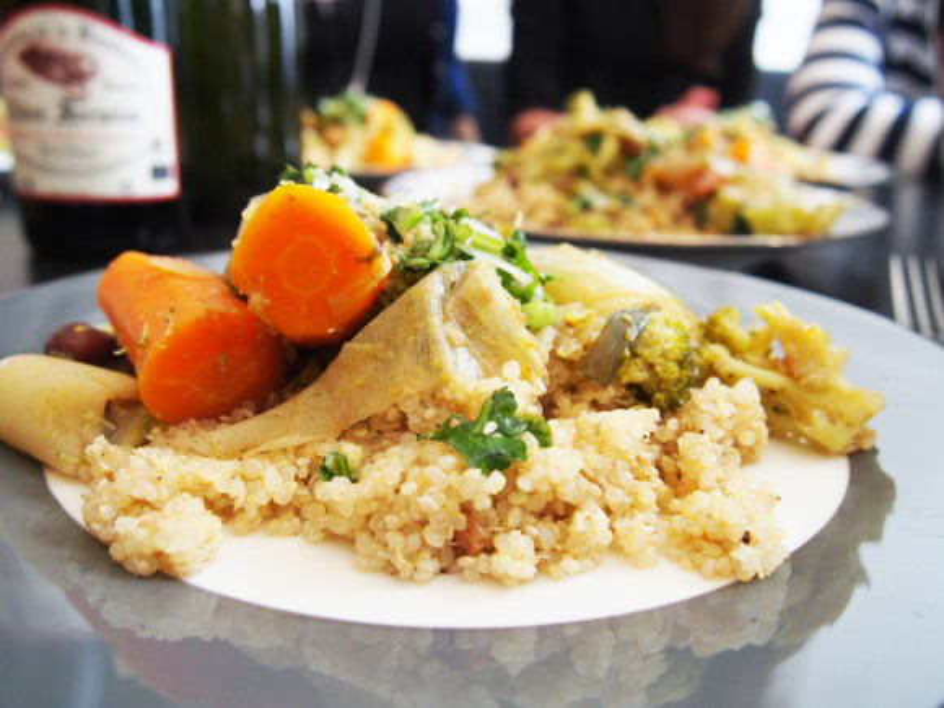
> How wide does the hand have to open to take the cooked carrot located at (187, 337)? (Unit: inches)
about 1.3 inches
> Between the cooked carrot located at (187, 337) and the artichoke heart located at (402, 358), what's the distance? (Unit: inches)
about 2.1 inches
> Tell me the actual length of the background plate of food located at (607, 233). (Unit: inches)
about 8.6 inches
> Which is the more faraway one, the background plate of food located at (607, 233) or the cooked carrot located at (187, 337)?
the background plate of food
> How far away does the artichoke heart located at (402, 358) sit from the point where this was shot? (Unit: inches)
about 11.3 inches
